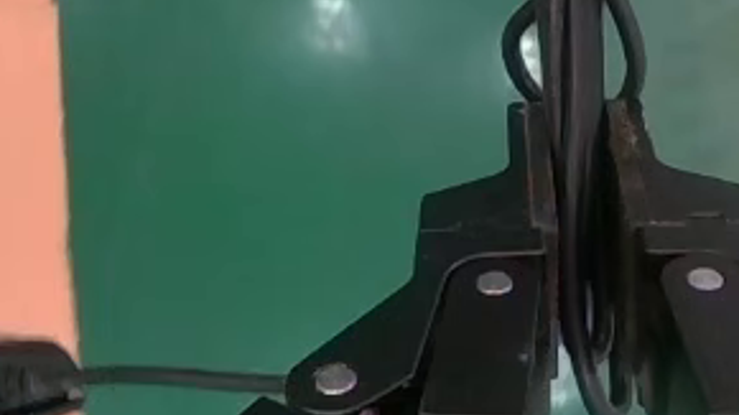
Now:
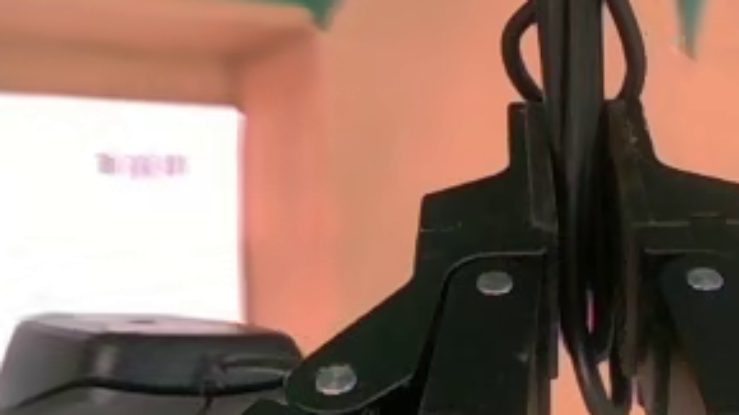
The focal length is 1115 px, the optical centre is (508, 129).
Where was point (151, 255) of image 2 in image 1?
out of view
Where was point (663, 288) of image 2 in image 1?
on the gripper
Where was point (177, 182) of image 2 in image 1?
out of view
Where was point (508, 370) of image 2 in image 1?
on the gripper
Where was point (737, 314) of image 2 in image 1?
on the gripper
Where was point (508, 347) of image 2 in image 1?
on the gripper
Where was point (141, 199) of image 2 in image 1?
out of view
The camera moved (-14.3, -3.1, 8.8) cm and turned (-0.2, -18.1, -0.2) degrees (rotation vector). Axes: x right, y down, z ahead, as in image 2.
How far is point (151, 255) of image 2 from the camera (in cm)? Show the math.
Match in image 1: out of view, so can't triangulate
Depth ≈ 36.5 cm
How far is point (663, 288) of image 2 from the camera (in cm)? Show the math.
Match in image 1: it moves with the camera, so can't triangulate
Depth ≈ 11.3 cm
